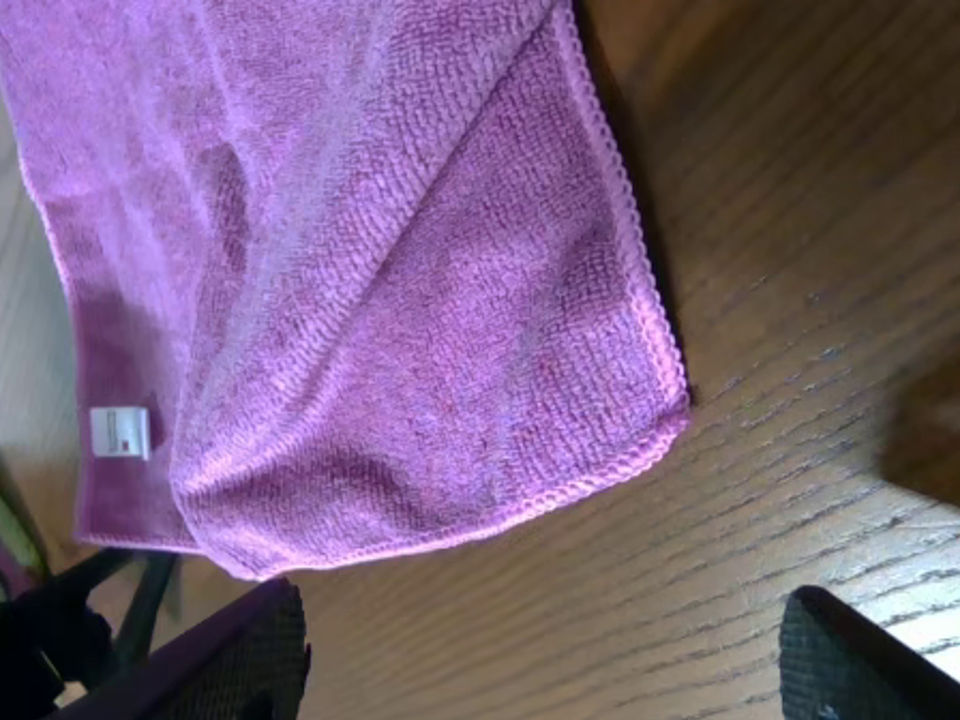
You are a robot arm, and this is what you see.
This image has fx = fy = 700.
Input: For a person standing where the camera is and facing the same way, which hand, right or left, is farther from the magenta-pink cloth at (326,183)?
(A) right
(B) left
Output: (A)
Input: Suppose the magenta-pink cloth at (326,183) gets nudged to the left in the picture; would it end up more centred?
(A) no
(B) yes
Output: (A)
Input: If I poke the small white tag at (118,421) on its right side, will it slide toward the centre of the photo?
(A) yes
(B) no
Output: (B)
